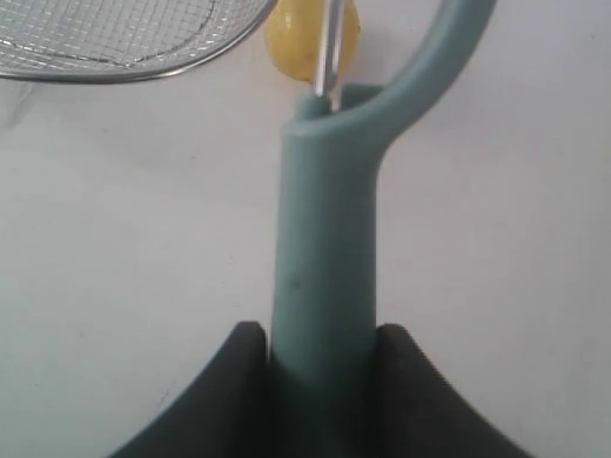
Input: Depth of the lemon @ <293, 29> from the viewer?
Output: about 13.0 inches
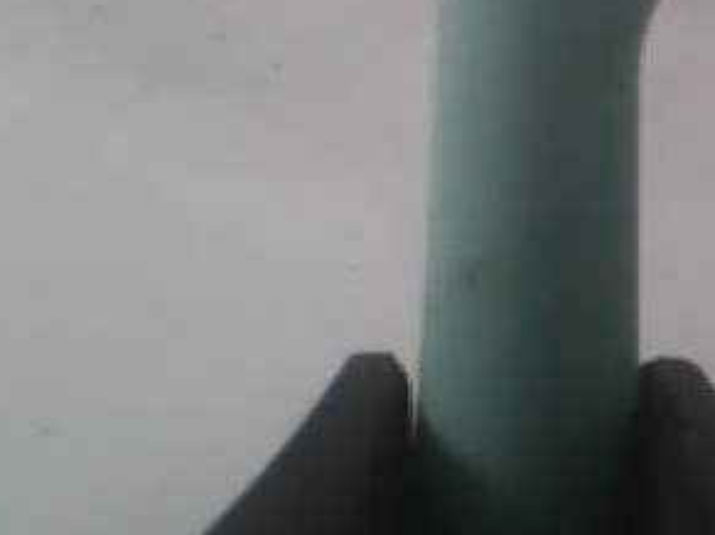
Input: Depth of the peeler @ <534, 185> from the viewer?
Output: about 4.0 inches
